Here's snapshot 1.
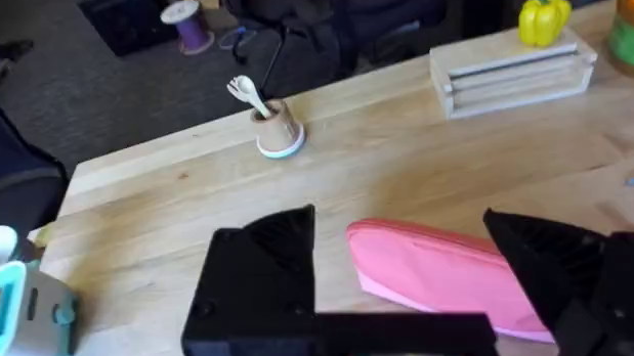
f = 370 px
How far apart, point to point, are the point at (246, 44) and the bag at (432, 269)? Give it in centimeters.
241.6 centimeters.
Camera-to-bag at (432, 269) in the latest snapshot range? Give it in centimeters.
33.5 centimeters.
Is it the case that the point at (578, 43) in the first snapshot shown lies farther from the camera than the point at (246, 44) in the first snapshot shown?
No.
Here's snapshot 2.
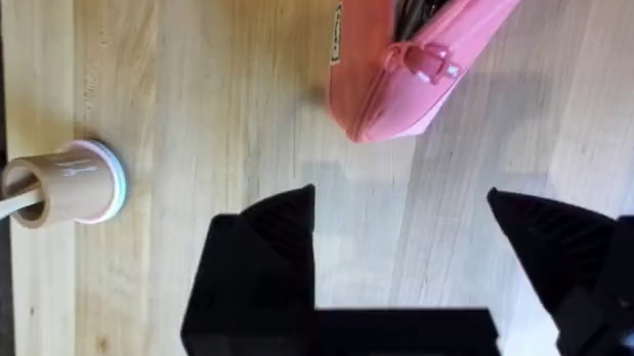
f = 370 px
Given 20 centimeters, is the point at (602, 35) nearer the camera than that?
No.
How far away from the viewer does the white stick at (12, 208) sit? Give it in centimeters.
29.7 centimeters.
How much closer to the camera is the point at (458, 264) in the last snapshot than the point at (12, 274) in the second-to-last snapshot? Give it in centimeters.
15.2 centimeters.
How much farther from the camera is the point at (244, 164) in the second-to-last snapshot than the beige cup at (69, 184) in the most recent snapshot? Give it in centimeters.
28.0 centimeters.
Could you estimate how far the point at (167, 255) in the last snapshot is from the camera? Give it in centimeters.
35.4 centimeters.
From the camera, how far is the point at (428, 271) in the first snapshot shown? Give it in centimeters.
33.8 centimeters.
